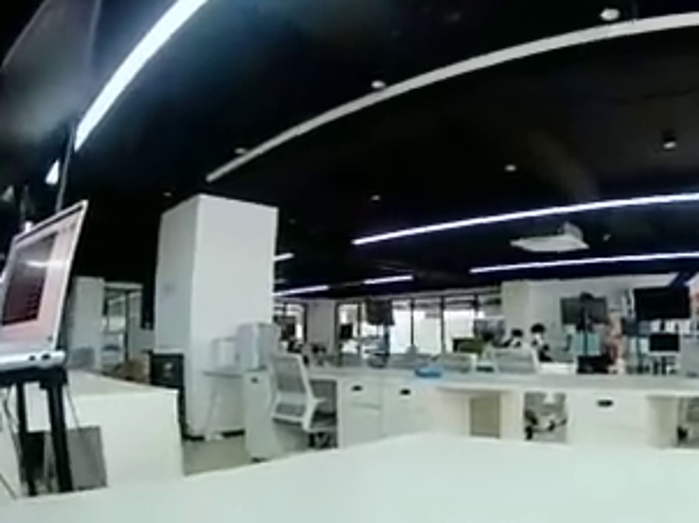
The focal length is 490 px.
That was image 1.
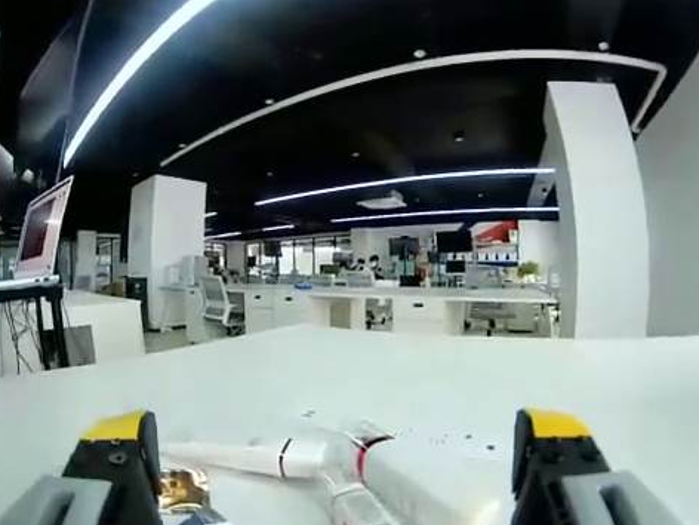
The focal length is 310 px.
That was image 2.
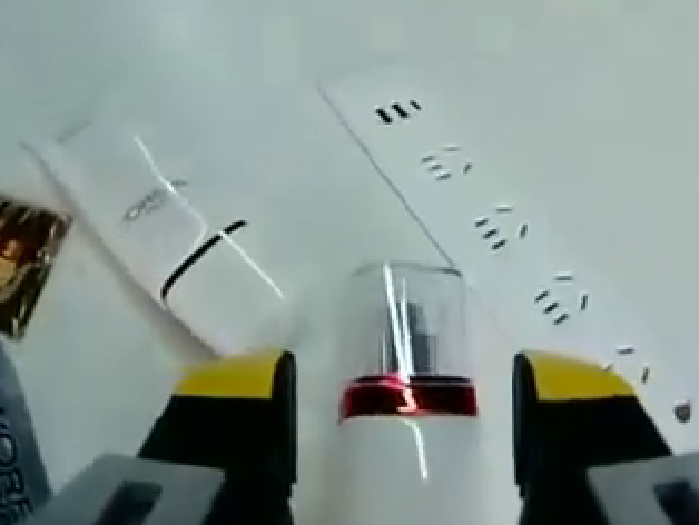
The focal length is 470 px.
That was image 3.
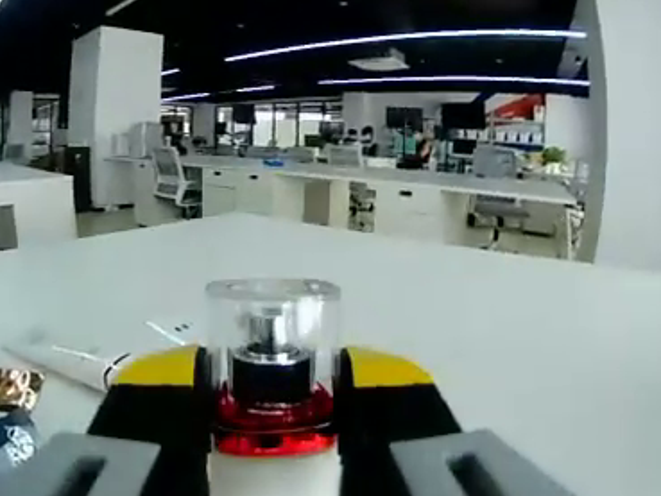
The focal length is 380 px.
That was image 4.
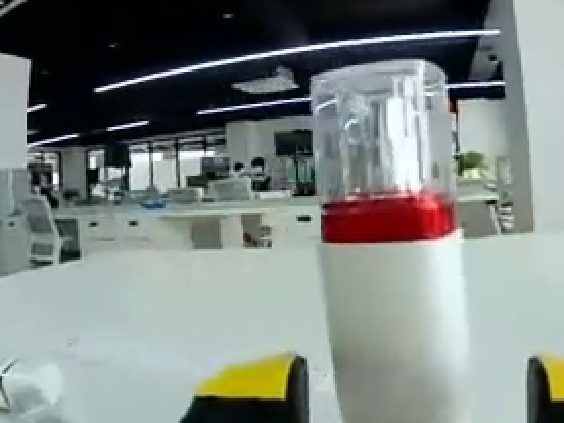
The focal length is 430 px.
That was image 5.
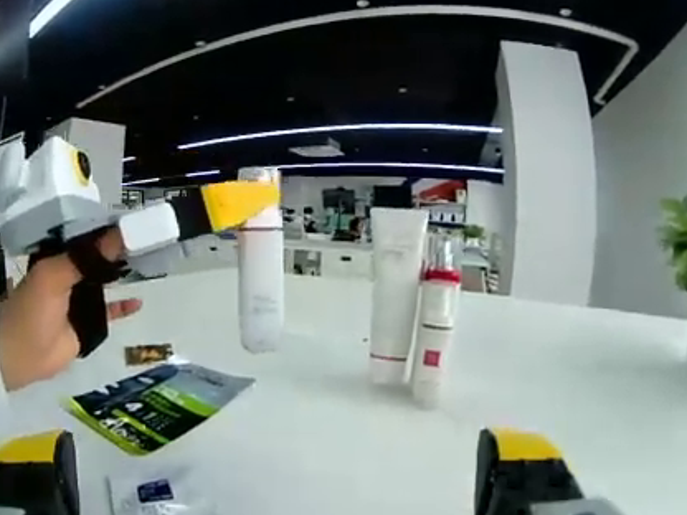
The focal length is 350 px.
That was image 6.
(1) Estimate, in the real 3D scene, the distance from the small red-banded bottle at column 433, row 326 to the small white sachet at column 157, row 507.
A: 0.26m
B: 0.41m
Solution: A
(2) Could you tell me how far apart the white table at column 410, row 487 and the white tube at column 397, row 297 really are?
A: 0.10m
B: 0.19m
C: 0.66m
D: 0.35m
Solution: B
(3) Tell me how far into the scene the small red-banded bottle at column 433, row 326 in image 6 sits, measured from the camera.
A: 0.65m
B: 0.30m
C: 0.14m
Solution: B
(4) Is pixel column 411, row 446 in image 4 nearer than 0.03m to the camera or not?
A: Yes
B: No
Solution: B
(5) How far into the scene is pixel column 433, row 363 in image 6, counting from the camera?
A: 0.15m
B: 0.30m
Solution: B
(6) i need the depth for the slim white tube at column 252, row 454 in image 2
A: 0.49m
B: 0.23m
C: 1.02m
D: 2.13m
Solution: B
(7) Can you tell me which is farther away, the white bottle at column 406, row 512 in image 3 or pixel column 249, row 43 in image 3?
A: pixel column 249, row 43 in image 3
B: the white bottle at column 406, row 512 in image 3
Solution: A
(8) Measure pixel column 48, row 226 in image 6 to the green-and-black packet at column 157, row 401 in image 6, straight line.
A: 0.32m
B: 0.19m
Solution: B
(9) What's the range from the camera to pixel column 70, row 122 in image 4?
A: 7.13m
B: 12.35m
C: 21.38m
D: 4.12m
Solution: D
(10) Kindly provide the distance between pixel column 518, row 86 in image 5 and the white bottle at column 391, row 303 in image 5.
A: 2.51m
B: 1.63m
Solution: A
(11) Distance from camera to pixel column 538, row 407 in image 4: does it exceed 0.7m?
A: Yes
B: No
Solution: B
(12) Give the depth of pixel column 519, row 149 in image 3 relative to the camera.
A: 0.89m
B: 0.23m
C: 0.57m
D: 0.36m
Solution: B
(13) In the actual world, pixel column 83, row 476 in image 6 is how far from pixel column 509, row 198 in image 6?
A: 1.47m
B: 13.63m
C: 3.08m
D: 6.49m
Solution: C
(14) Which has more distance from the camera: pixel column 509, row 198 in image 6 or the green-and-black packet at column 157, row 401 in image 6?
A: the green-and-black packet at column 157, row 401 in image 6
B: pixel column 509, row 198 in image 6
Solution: B
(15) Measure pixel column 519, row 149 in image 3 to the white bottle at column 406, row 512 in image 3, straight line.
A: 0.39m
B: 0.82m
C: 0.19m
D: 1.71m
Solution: C
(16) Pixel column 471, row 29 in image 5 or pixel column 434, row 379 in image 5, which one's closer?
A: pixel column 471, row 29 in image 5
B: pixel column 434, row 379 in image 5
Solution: B
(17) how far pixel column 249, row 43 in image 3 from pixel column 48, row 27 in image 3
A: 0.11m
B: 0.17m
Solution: B
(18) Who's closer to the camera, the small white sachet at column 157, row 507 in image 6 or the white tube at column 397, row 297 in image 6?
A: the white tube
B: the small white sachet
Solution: B
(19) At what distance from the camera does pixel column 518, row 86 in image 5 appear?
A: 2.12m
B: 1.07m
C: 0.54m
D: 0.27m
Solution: A
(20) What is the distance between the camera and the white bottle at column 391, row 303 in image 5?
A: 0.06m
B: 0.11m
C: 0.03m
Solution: B
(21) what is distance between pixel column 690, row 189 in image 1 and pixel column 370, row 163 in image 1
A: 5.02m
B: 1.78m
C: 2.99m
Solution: C
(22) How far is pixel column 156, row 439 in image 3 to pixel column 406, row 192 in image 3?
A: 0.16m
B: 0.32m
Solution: A
